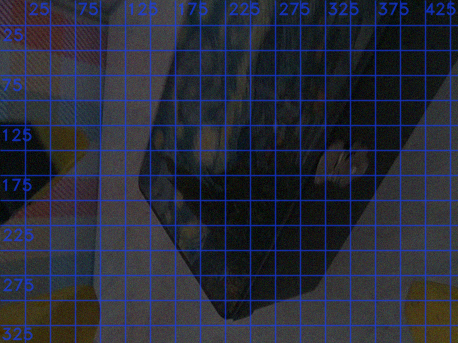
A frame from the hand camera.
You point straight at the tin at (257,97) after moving 0.00 meters right and 0.04 meters up.
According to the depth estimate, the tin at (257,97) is 0.18 meters from the camera.
